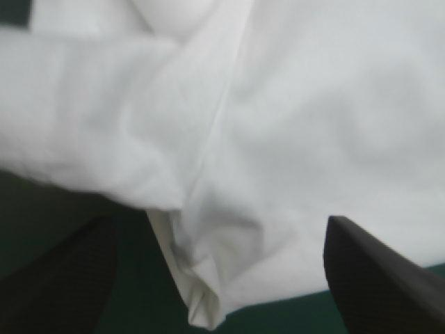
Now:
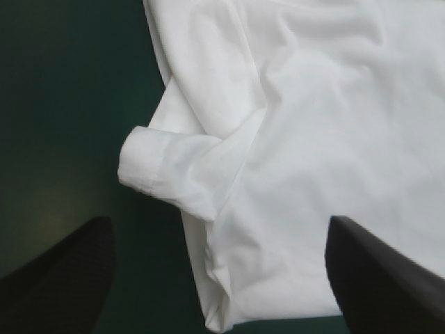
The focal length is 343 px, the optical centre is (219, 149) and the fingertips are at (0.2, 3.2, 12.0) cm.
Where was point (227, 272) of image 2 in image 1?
[212, 261]
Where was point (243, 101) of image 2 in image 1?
out of view
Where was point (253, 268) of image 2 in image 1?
[249, 251]
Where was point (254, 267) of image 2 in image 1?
[251, 250]
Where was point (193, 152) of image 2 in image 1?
[124, 83]
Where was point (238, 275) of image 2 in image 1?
[228, 262]
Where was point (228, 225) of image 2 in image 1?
[207, 206]
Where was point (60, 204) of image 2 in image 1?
out of view
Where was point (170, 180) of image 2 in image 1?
[81, 157]
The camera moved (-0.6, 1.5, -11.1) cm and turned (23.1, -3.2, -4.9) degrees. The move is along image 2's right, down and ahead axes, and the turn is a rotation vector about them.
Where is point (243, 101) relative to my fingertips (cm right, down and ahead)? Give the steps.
Match in image 1: out of view, so can't triangulate
Estimated depth ≈ 26.2 cm
Right of the camera = (x − centre x) × depth / focal length = (243 − 219) × 26.2 / 343 = 1.8 cm
Down from the camera = (y − centre y) × depth / focal length = (101 − 149) × 26.2 / 343 = -3.7 cm
From the fingertips = (right, down, depth) − fingertips = (1.8, -3.7, 26.2) − (0.2, 3.2, 12.0) = (1.6, -6.9, 14.2) cm
Between the fingers? no
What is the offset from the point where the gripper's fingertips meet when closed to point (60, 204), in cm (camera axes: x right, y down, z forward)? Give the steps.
Match in image 1: out of view, so can't triangulate
Estimated depth ≈ 25.0 cm
Right of the camera ≈ -11.4 cm
Down from the camera ≈ 4.0 cm
From the fingertips = (right, down, depth) − fingertips = (-11.4, 4.0, 25.0) − (0.2, 3.2, 12.0) = (-11.6, 0.8, 13.0) cm
Between the fingers? no
